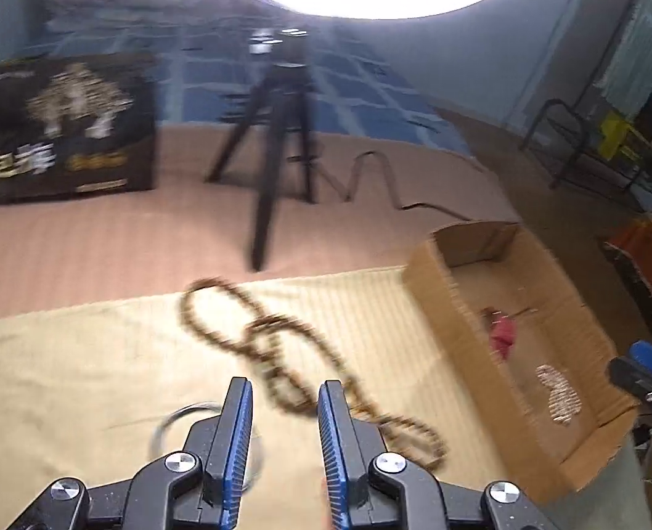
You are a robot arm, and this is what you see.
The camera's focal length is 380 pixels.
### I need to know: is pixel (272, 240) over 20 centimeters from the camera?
yes

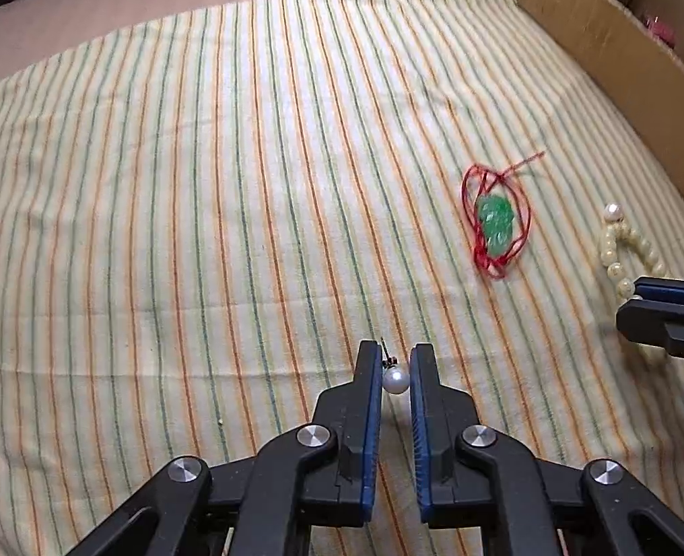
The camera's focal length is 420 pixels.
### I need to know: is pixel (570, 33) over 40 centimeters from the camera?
no

